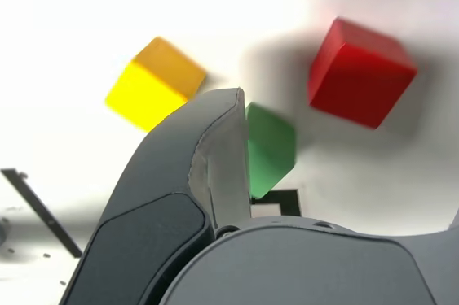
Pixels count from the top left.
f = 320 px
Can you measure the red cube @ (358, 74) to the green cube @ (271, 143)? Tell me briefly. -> Around 70mm.
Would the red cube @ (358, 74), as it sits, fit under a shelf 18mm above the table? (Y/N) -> N.
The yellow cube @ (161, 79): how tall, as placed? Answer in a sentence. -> I'd say 40mm.
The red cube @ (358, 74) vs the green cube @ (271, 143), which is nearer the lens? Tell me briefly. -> Closer: the red cube
